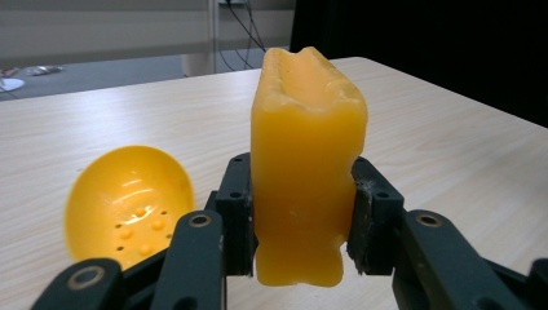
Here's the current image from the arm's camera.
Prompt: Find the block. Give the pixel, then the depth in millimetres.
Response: (308, 160), 78 mm

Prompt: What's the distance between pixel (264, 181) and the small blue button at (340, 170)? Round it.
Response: Not found

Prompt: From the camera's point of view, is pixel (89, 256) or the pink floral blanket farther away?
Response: Pink floral blanket not visible

